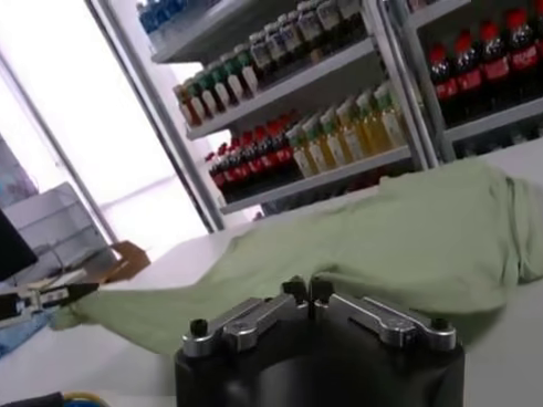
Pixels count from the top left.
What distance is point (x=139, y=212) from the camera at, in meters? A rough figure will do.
3.0 meters
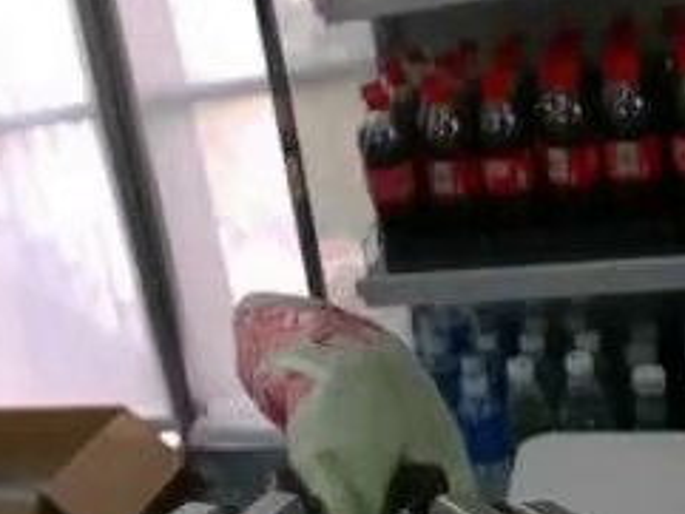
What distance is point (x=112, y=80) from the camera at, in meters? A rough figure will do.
1.9 meters
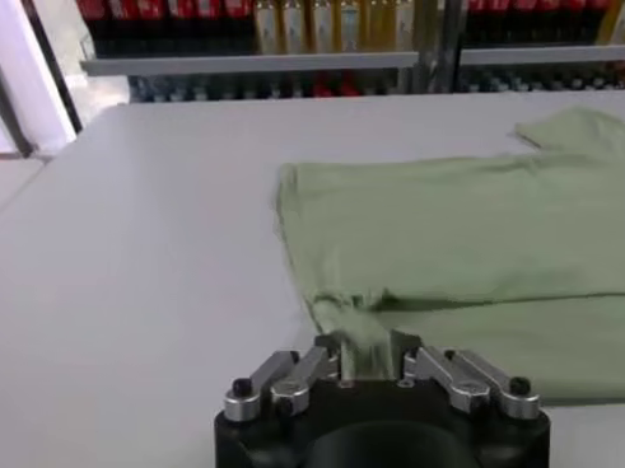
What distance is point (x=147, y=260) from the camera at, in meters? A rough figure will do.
0.4 meters
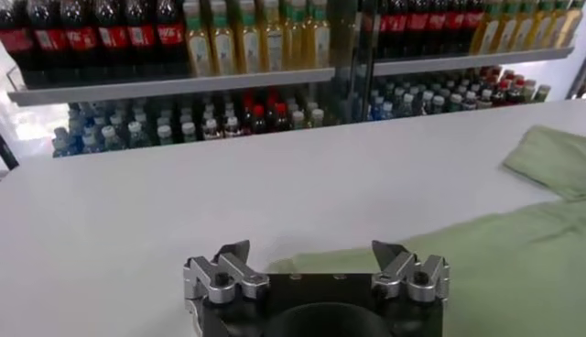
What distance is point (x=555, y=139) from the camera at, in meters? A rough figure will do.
0.4 meters
